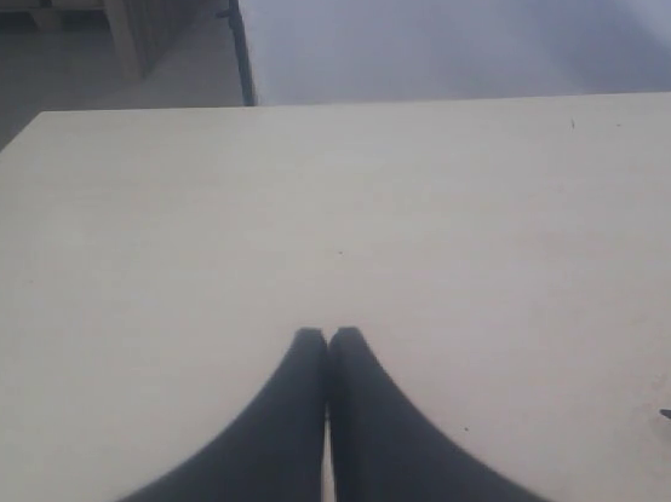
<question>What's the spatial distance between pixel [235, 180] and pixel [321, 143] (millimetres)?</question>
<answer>100 millimetres.</answer>
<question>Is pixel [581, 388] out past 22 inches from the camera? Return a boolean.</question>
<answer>False</answer>
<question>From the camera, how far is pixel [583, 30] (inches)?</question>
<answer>31.2 inches.</answer>
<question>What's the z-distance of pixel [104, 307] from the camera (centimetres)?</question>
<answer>40.5 centimetres.</answer>
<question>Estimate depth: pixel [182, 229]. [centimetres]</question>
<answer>47.4 centimetres.</answer>
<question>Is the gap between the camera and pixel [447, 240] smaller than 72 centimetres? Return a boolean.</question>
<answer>True</answer>
